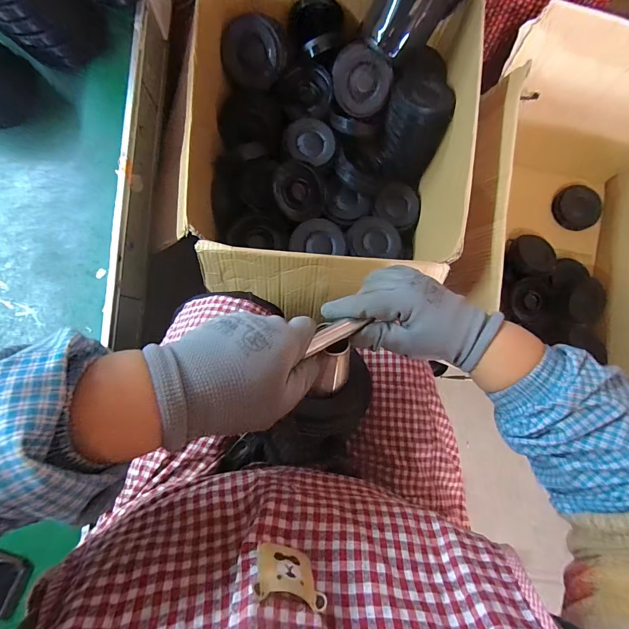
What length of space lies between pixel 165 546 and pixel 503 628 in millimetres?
208

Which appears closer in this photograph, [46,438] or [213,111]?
[46,438]

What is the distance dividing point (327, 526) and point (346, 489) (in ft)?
0.152

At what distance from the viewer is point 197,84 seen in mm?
549

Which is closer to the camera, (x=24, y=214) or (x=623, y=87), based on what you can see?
(x=24, y=214)

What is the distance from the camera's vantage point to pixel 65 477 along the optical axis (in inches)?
5.74

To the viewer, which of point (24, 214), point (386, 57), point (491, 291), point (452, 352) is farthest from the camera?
point (386, 57)

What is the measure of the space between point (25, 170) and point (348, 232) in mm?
549

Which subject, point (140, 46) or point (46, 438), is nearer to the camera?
point (46, 438)

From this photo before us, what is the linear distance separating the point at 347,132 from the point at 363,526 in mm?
734

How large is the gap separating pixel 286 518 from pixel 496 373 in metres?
0.209

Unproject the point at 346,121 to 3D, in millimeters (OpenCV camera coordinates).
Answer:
(70, -425, 718)

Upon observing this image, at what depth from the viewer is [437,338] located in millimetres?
284

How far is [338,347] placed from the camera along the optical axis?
29.8 cm

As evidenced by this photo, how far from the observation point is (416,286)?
0.943ft

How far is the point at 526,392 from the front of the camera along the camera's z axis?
0.266m

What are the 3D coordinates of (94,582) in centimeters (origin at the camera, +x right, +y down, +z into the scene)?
(-13.3, 16.2, 19.7)

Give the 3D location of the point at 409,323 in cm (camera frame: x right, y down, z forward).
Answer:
(8.6, 0.8, 29.3)

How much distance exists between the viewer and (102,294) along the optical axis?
0.467m

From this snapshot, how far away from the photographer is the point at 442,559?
0.220 m

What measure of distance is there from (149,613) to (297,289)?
449 mm

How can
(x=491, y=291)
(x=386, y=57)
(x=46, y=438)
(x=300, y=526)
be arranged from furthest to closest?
1. (x=386, y=57)
2. (x=491, y=291)
3. (x=300, y=526)
4. (x=46, y=438)

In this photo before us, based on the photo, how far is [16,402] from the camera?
0.142 metres
